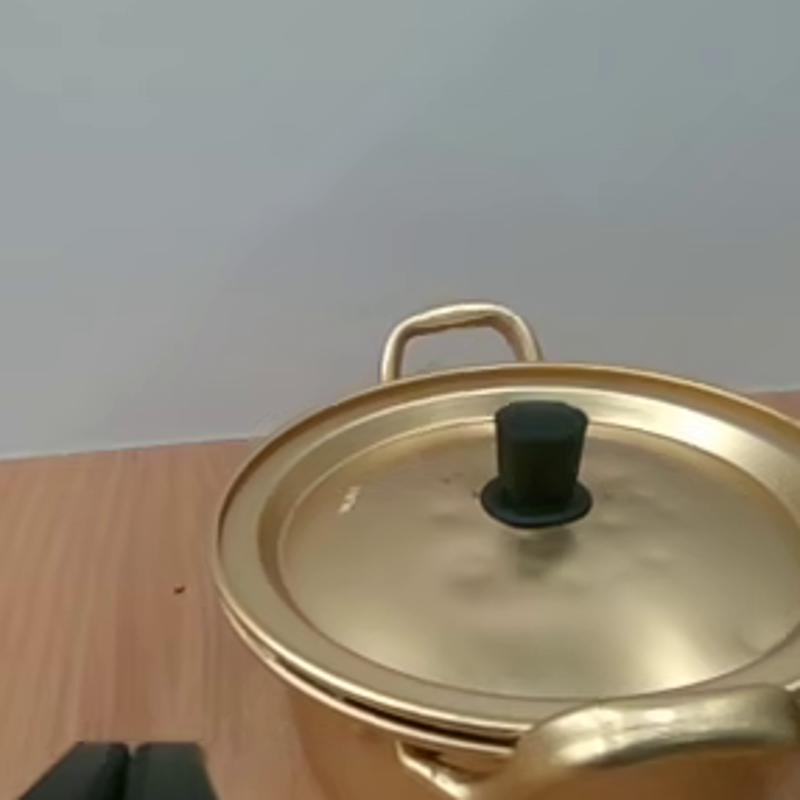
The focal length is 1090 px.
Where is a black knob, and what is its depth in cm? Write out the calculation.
Location: (541, 434)
Edge pixels: (537, 401), (537, 527)
Apparent size = 527 - 401 = 126 px
Real size ~ 3.1 cm
Distance = focal length * real size / apparent size = 1090 * 3.1 / 126 = 26.8 cm
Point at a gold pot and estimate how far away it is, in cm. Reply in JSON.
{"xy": [555, 597], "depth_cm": 25.1}
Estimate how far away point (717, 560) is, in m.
0.258
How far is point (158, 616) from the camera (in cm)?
38.6
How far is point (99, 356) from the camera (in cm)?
47.9
